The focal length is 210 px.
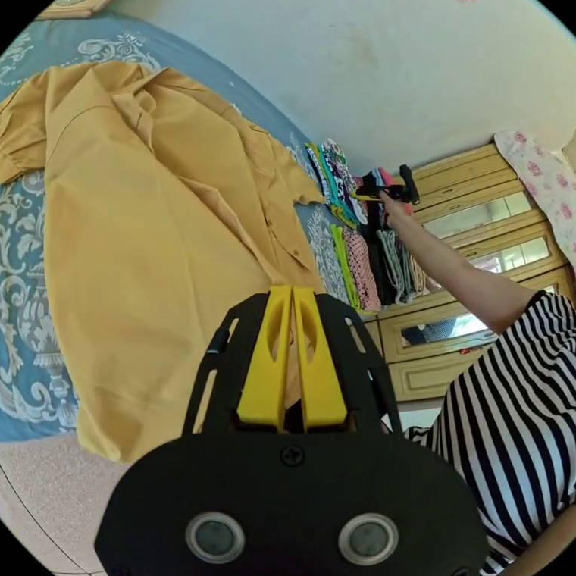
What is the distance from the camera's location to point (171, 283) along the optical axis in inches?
10.65

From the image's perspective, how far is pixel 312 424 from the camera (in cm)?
6.0

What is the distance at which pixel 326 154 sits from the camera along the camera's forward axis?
3.055 feet

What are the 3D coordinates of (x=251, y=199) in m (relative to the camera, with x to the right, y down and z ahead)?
(-0.086, -0.205, 0.468)

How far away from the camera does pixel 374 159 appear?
140.1cm

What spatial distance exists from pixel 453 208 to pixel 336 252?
1304 mm

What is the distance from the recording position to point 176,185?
306 mm

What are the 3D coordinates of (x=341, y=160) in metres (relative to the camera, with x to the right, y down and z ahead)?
(0.258, -0.627, 0.918)

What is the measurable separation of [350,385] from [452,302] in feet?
6.188

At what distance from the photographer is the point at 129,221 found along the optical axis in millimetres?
232

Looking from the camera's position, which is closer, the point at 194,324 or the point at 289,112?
the point at 194,324

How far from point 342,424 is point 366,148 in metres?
1.686

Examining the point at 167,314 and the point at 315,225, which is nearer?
the point at 167,314

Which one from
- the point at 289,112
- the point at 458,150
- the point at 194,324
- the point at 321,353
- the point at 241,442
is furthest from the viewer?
the point at 458,150

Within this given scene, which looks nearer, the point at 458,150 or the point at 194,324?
the point at 194,324

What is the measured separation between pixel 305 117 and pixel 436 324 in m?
1.779

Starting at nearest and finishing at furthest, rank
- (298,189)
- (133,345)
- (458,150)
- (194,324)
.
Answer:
(133,345) → (194,324) → (298,189) → (458,150)

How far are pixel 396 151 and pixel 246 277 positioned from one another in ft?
5.449

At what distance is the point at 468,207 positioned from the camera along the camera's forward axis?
1.247 meters

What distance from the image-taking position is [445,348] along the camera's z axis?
1435mm

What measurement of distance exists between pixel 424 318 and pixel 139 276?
75.01 inches

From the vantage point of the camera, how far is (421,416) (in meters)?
1.373

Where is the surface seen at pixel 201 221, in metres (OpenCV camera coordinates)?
(-0.148, -0.115, 0.340)
